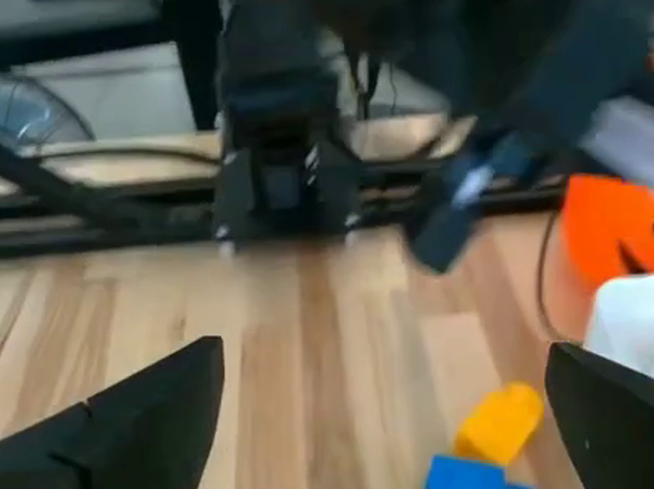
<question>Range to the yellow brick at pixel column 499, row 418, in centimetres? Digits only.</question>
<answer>29.9</answer>
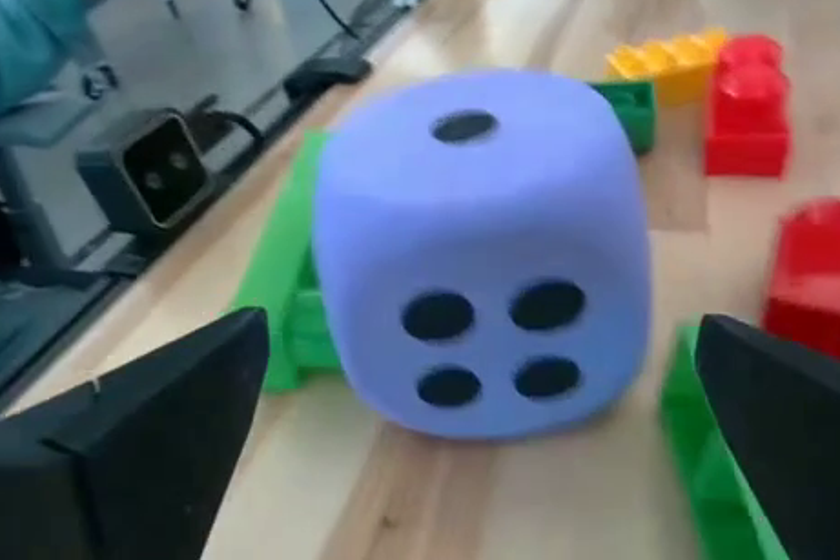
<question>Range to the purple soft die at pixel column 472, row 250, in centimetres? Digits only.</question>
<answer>12.8</answer>
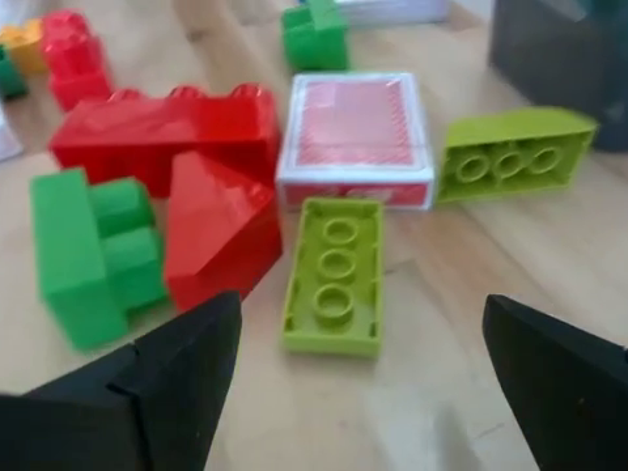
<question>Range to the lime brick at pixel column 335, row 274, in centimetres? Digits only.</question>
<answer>14.8</answer>
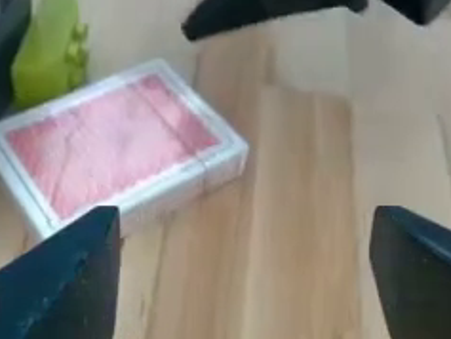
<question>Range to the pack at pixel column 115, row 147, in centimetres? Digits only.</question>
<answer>25.0</answer>
